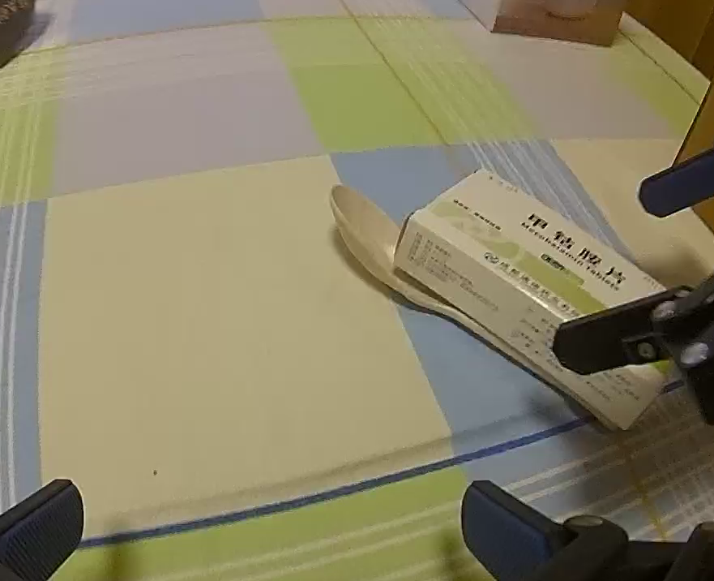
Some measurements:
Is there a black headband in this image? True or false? False
I want to know how far the spoon at (x=359, y=230) is from the camera. Answer in cm. 25.3
